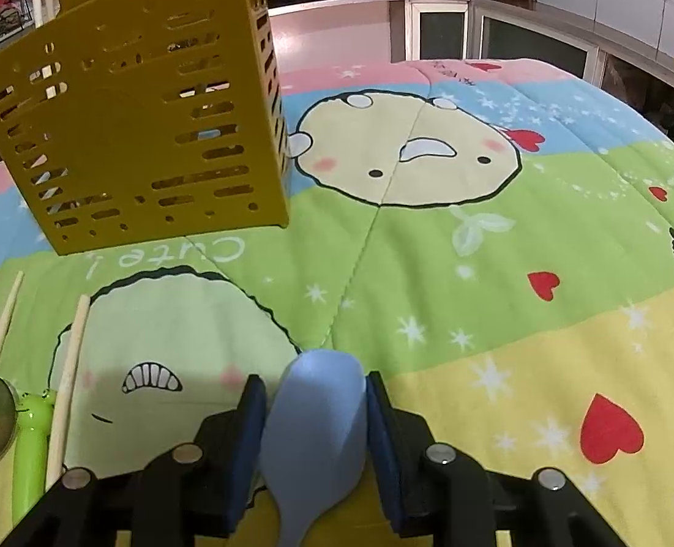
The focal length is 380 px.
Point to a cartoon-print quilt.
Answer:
(494, 263)

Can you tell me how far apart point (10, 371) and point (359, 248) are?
0.595ft

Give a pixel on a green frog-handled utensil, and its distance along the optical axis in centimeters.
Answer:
[32,445], 9.7 centimeters

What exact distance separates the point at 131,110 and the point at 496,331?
0.173 meters

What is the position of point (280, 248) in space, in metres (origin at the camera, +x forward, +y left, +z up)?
(0.172, 0.026, 0.012)

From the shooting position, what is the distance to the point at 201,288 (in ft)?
0.512

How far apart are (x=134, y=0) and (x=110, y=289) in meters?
0.131

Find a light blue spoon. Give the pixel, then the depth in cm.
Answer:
(310,434), 10.2 cm

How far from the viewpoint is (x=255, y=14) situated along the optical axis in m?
0.125

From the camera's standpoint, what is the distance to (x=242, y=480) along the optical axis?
0.242ft

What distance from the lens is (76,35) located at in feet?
0.342

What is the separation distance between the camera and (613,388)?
104mm

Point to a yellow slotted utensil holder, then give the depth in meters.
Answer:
(139, 127), 0.141 meters

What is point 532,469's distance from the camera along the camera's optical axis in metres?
0.094

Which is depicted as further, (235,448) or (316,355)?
(316,355)

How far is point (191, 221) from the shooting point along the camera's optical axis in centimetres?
17.9

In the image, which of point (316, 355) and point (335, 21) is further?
point (335, 21)

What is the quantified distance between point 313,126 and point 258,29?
0.371ft

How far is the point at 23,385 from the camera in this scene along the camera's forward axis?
0.122 metres

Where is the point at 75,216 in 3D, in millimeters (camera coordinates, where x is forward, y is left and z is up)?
(169, 142, 33)

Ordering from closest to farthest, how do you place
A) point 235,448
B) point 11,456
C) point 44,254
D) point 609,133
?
1. point 235,448
2. point 11,456
3. point 44,254
4. point 609,133
